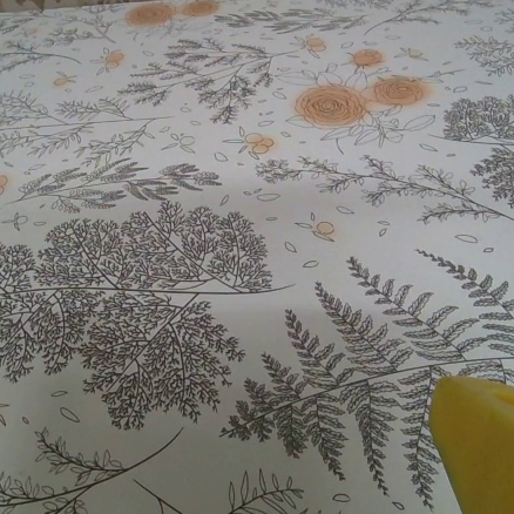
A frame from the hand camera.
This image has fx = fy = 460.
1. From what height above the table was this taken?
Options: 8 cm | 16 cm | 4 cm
16 cm
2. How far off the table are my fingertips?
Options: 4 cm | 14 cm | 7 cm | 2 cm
7 cm
